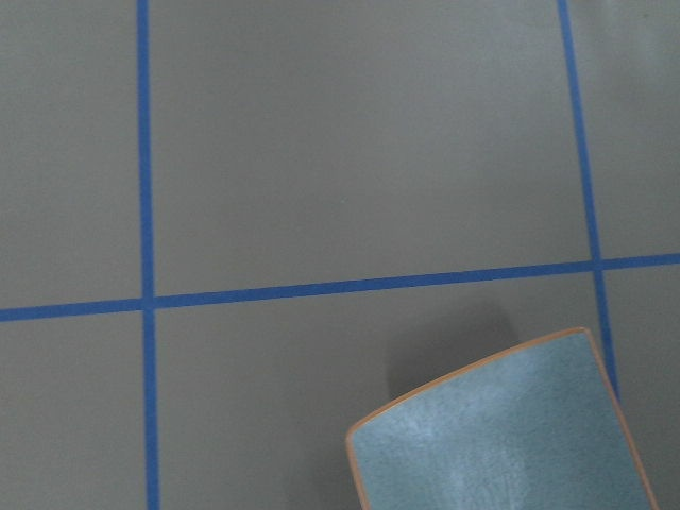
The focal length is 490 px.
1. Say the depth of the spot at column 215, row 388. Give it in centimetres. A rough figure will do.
About 41 centimetres
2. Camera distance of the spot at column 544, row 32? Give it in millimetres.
About 485 millimetres
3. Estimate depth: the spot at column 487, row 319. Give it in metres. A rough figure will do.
About 0.44 metres
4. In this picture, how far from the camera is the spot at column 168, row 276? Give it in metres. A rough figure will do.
About 0.42 metres
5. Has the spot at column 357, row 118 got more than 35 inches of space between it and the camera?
No
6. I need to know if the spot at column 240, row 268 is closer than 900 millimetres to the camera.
Yes
